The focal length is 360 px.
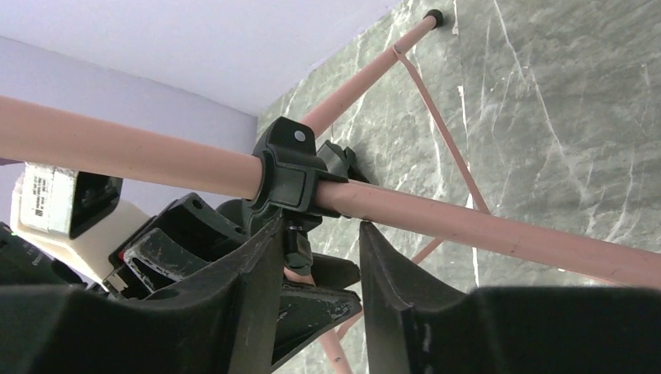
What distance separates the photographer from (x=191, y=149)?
0.481 ft

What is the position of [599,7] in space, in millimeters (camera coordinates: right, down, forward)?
(206, -138, 266)

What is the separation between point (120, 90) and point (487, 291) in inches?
30.76

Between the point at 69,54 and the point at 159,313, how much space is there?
2.538 ft

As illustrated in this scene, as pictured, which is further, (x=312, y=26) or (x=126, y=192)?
(x=126, y=192)

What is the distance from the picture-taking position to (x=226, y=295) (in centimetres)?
7.3

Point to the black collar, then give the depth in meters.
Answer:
(290, 175), 0.151 meters

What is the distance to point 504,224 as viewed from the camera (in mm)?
151

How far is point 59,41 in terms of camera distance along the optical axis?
0.601 meters

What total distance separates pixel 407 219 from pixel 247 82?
61.0 centimetres

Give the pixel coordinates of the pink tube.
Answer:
(475, 230)

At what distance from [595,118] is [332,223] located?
32.2cm

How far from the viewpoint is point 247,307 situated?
8.5 cm

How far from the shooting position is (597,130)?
0.254 meters

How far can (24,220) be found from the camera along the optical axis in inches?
6.62

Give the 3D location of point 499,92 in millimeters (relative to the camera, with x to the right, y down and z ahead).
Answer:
(155, -86, 323)

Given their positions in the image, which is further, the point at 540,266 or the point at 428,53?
the point at 428,53

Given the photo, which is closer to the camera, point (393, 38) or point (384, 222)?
point (384, 222)

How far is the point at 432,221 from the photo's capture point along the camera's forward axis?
0.153m
